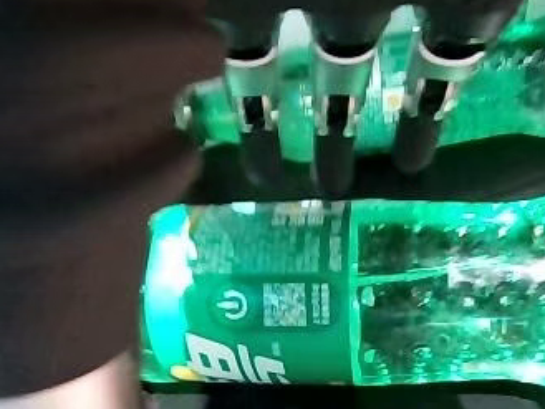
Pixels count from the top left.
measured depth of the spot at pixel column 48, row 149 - 0.05 metres
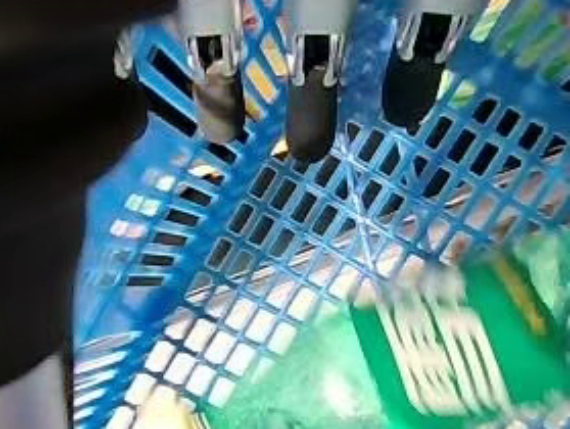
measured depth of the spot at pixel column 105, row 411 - 0.30 metres
